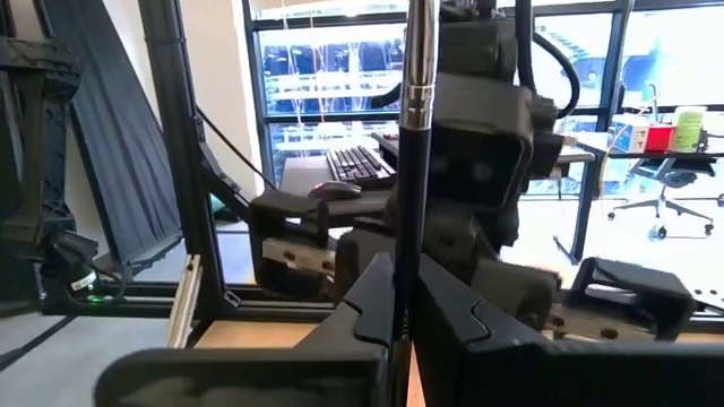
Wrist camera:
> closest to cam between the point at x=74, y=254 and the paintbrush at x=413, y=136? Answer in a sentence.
The paintbrush at x=413, y=136 is closest.
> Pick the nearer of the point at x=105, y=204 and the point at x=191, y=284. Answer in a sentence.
The point at x=191, y=284 is nearer.
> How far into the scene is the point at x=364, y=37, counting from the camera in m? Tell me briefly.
Approximately 3.16 m.
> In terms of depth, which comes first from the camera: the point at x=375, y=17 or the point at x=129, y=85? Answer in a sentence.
Pretty sure it's the point at x=129, y=85.
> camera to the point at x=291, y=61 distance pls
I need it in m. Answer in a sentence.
It's about 3.34 m away.
